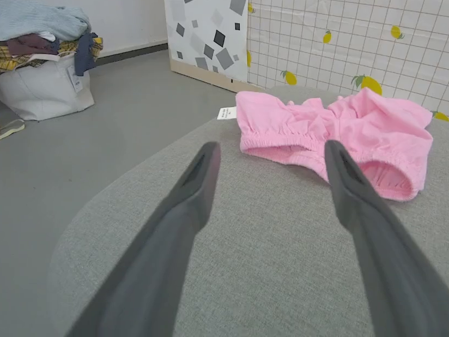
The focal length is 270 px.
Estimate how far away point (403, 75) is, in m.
0.914
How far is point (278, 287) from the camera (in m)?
0.211
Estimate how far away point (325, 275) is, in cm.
21.7
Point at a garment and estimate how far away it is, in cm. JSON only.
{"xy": [376, 123], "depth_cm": 33.7}
